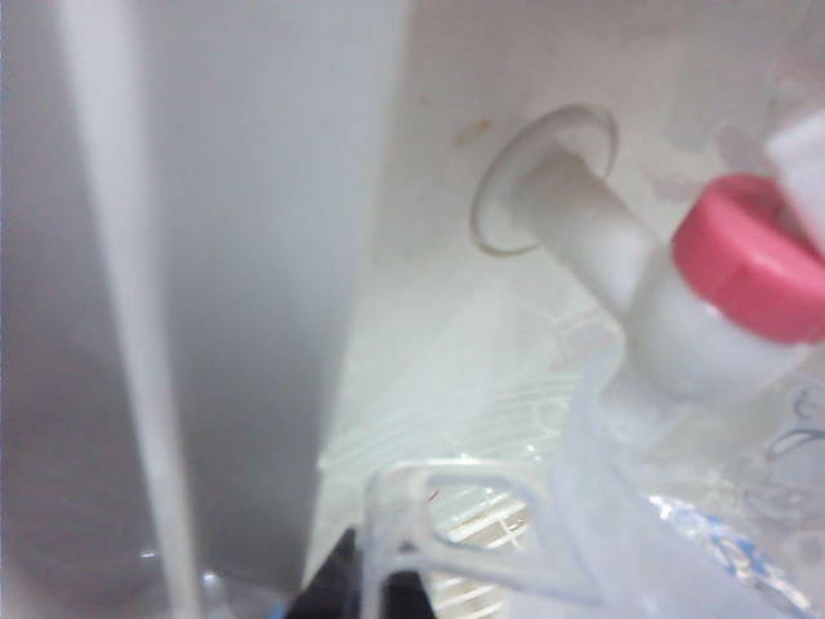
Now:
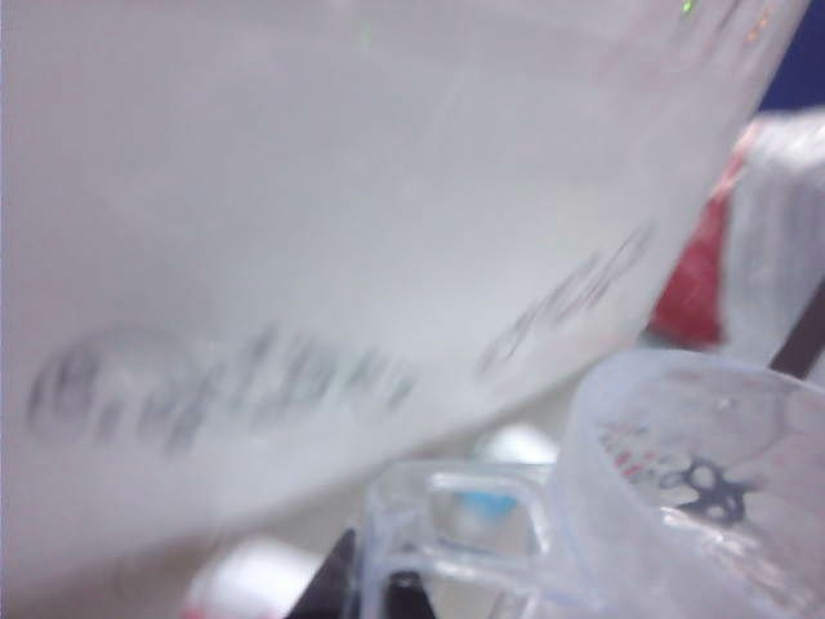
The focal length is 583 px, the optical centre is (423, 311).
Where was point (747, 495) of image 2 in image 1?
out of view
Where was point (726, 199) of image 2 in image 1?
out of view
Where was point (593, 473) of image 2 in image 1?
moved
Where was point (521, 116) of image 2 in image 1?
out of view
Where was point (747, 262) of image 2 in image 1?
out of view
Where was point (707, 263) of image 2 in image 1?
out of view
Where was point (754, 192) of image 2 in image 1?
out of view
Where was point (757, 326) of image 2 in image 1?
out of view
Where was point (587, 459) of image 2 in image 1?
moved
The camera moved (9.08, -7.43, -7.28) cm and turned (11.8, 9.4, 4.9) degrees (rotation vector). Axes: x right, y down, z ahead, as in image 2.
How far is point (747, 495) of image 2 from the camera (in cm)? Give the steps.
In image 1: out of view, so can't triangulate
Depth by eye ≈ 13.7 cm
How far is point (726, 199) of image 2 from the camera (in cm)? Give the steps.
In image 1: out of view, so can't triangulate
Depth by eye ≈ 40.1 cm
